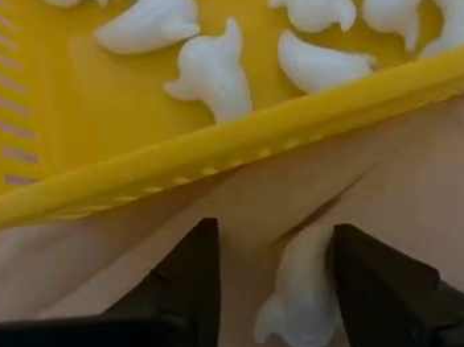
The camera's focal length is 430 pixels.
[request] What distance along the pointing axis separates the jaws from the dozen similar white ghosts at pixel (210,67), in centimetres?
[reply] 0.8 centimetres.
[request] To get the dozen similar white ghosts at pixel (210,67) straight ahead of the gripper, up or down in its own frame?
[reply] Up.
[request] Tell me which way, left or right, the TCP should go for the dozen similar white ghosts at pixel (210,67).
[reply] Left.
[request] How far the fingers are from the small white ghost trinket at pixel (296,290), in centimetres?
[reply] 1.5 centimetres.
